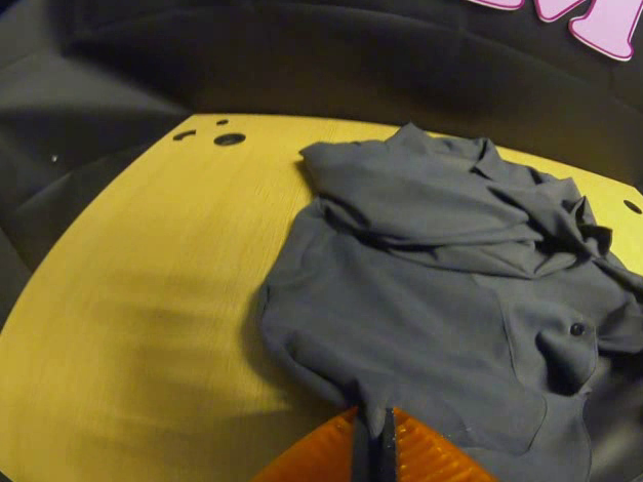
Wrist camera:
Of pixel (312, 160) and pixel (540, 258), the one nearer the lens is pixel (540, 258).
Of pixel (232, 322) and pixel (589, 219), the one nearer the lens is pixel (232, 322).
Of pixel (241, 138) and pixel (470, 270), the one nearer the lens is pixel (470, 270).
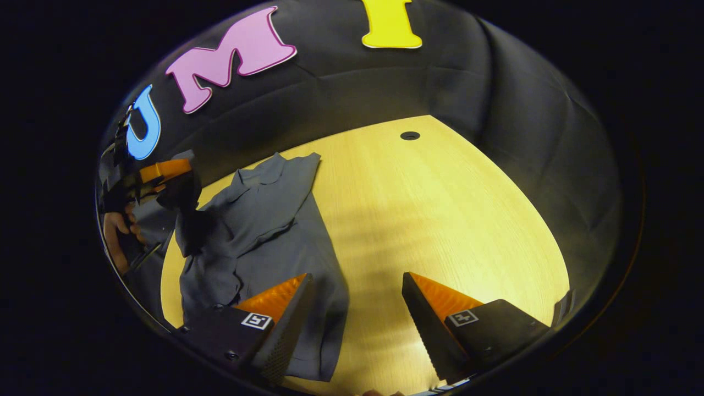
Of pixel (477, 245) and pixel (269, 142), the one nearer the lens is pixel (477, 245).
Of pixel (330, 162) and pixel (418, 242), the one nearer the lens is pixel (418, 242).
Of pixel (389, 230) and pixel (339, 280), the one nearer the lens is pixel (339, 280).
